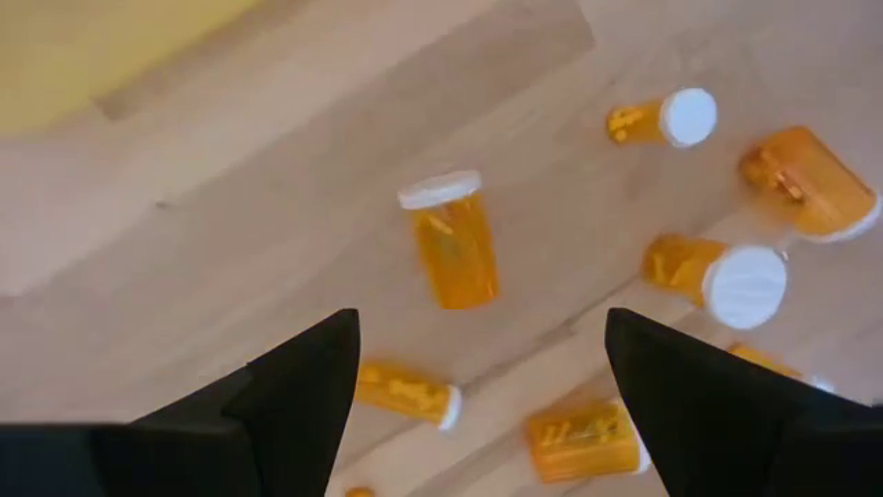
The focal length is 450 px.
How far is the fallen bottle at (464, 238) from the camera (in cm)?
24.0
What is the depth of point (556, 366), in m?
0.299
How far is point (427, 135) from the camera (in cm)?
25.4
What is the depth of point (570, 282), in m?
0.288
